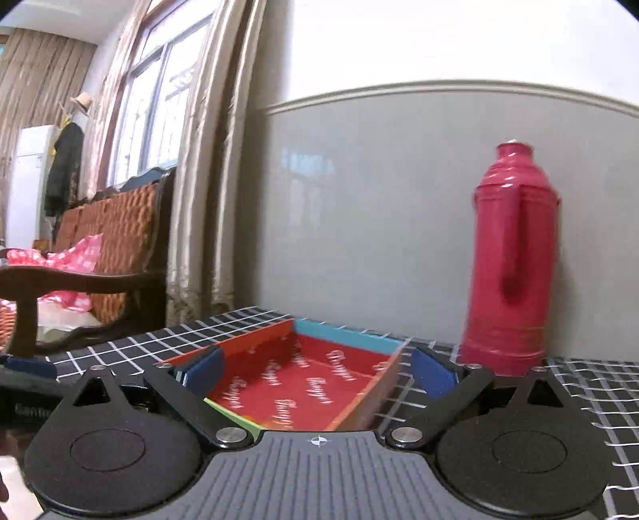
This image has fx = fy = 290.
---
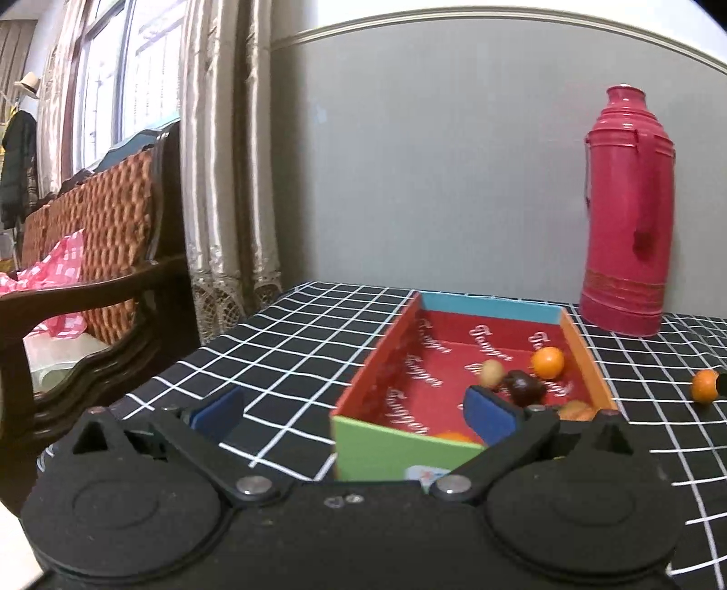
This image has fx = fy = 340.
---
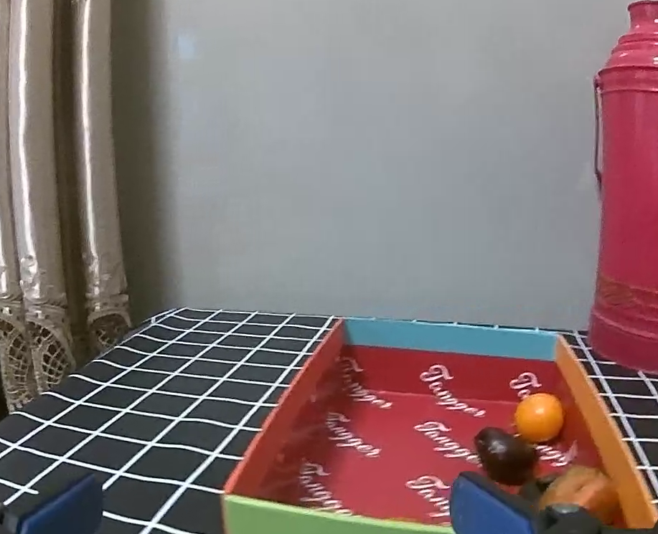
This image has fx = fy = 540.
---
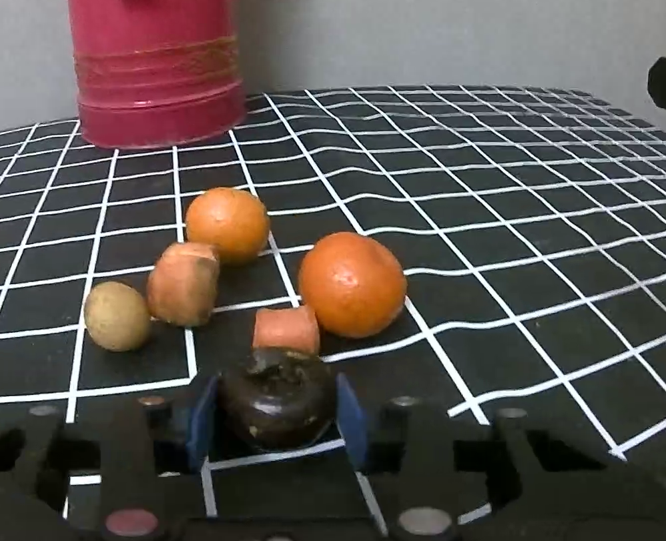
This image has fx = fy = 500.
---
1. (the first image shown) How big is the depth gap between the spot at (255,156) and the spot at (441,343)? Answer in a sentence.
Seen from the camera, the spot at (255,156) lies further off than the spot at (441,343) by about 27.4 centimetres.
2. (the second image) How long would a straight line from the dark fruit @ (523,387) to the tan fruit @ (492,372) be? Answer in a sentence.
Taking depth into account, the dark fruit @ (523,387) and the tan fruit @ (492,372) are 3.2 centimetres apart.
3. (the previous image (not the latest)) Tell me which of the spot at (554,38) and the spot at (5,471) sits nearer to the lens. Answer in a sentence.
From the camera's viewpoint, the closer of the spot at (554,38) and the spot at (5,471) is the spot at (5,471).
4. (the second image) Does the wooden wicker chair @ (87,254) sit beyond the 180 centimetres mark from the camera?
no
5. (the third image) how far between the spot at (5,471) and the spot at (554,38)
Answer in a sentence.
In the real scene, the spot at (5,471) and the spot at (554,38) are separated by 67.8 centimetres, point to point.
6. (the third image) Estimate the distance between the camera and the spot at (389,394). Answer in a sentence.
From where the picture was taken, the spot at (389,394) is about 39.6 centimetres away.
